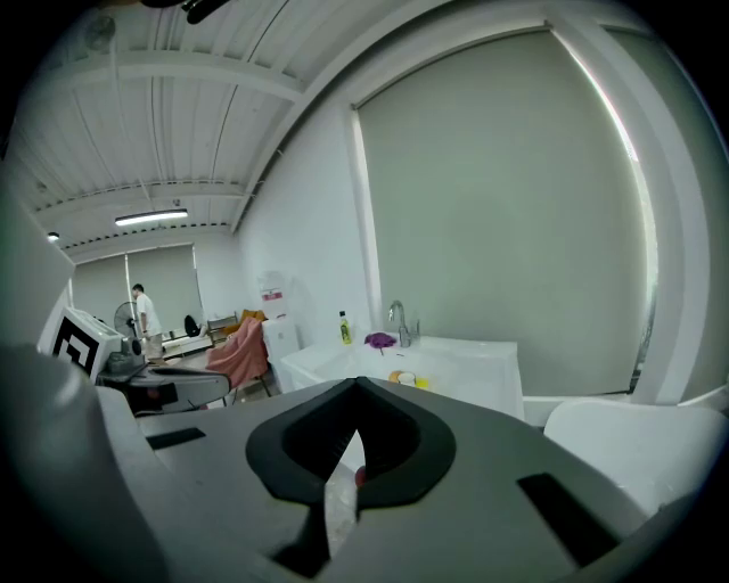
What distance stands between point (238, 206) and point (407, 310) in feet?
10.106

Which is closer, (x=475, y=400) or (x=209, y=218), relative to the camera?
(x=475, y=400)

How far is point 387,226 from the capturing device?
1.052 metres

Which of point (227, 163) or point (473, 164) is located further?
point (227, 163)

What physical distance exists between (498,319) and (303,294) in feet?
4.798

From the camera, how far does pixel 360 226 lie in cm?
102.7

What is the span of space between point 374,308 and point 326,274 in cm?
45.0

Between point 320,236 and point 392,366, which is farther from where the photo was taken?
point 320,236

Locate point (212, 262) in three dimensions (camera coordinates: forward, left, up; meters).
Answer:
(2.778, 3.030, 0.558)

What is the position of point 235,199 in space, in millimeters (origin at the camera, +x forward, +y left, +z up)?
(2285, 2142, 1512)

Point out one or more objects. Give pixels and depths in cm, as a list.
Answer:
- cup (406, 378): 66.6 cm

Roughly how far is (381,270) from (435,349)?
1.978ft

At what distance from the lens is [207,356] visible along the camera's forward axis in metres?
1.373

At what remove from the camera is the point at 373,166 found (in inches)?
40.92

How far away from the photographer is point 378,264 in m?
1.142

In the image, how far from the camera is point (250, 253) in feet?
8.268

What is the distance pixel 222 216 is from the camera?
265.3 centimetres

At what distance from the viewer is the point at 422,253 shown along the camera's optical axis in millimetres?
939
